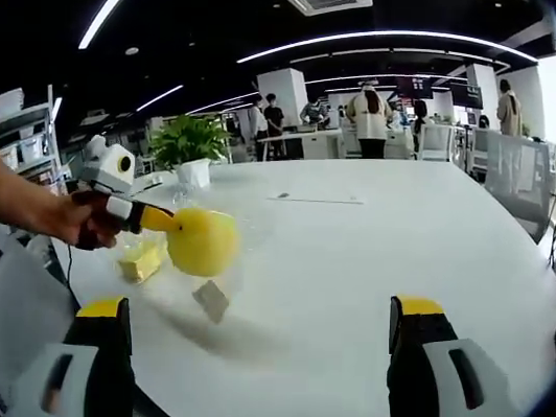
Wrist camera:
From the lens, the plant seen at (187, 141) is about 79.3 cm away.
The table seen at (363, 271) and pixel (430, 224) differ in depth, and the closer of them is the table seen at (363, 271).
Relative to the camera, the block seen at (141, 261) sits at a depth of 32.6 cm.
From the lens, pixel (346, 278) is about 29.4 cm away.
